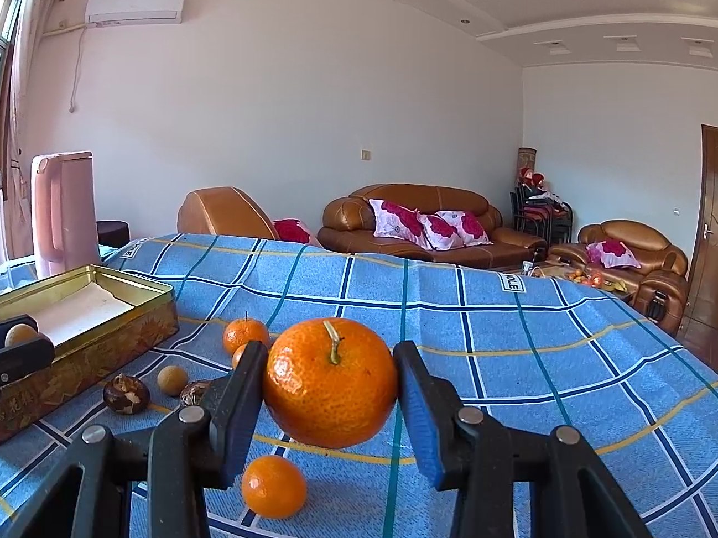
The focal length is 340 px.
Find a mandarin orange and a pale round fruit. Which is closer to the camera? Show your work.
Mandarin orange: at (239, 330), depth ≈ 31.8 cm
Pale round fruit: at (172, 378), depth ≈ 25.0 cm
Comparison: 25.0 < 31.8
Closer: pale round fruit
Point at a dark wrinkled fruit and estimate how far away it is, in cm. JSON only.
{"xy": [125, 393], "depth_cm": 21.9}
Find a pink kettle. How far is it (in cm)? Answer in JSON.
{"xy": [64, 218], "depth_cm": 43.2}
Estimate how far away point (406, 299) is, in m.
0.420
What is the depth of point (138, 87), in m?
2.017
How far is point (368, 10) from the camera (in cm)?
259.3
